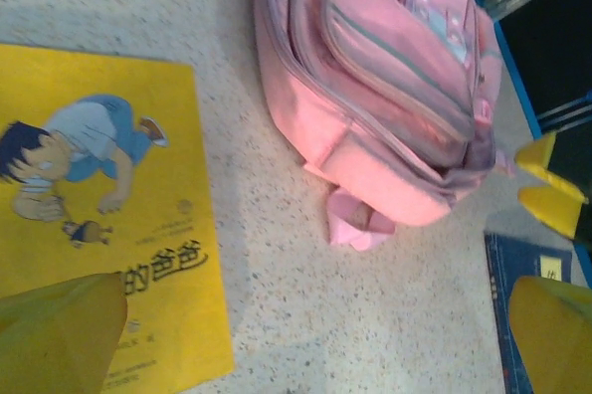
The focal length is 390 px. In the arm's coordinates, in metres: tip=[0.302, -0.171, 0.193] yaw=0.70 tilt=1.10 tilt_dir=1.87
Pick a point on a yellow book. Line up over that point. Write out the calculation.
Yellow book: pixel (101, 215)
Where the gripper would land: (133, 329)
Gap right in the picture ~ -0.031 m
Gap up in the picture ~ 0.060 m
Picture right, in the arm's axes = (cos(yaw), sin(yaw)) = (cos(0.70), sin(0.70)) = (0.765, 0.644)
Picture up, in the arm's axes = (-sin(yaw), cos(yaw)) = (-0.644, 0.765)
Move = gap right * picture right + gap up * picture up = -0.031 * (0.765, 0.644) + 0.060 * (-0.644, 0.765) = (-0.062, 0.026) m
New position = tip + move = (0.302, -0.171) + (-0.062, 0.026) = (0.240, -0.145) m
Distance to move = sqrt((-0.062)**2 + 0.026**2) = 0.067 m
Already lined up (within 0.02 m)? 0.067 >= 0.02, so no
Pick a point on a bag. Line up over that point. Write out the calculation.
Bag: pixel (380, 86)
Where the gripper would land: (133, 329)
Gap right in the picture ~ 0.153 m
Gap up in the picture ~ 0.205 m
Picture right, in the arm's axes = (cos(yaw), sin(yaw)) = (cos(0.70), sin(0.70)) = (0.765, 0.644)
Picture up, in the arm's axes = (-sin(yaw), cos(yaw)) = (-0.644, 0.765)
Move = gap right * picture right + gap up * picture up = 0.153 * (0.765, 0.644) + 0.205 * (-0.644, 0.765) = (-0.015, 0.255) m
New position = tip + move = (0.302, -0.171) + (-0.015, 0.255) = (0.287, 0.084) m
Distance to move = sqrt((-0.015)**2 + 0.255**2) = 0.255 m
Already lined up (within 0.02 m)? 0.255 >= 0.02, so no
